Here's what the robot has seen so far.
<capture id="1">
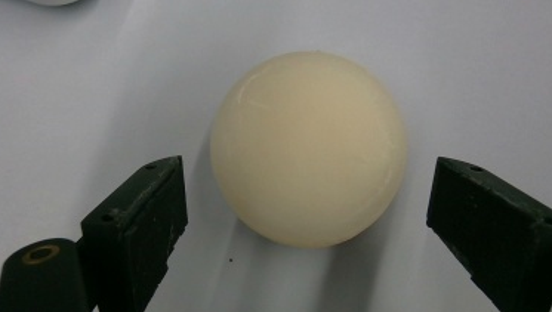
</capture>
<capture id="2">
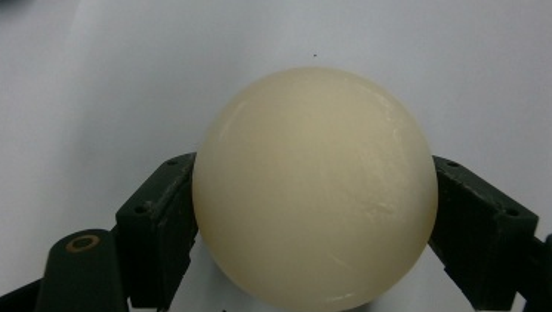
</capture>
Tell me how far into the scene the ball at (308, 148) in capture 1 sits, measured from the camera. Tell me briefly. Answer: The ball at (308, 148) in capture 1 sits about 98 mm away.
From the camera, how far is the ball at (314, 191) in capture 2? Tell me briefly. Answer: Around 74 mm.
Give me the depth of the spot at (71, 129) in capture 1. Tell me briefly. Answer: 142 mm, roughly.
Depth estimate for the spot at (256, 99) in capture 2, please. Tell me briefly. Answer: 78 mm.
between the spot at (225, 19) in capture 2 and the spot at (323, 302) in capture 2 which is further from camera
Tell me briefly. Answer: I think the spot at (225, 19) in capture 2.
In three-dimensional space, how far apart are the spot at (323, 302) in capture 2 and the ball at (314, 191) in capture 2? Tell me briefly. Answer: About 26 mm.
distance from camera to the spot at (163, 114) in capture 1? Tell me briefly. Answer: The depth is 141 mm.
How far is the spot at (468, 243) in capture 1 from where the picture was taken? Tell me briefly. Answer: It's about 80 mm away.
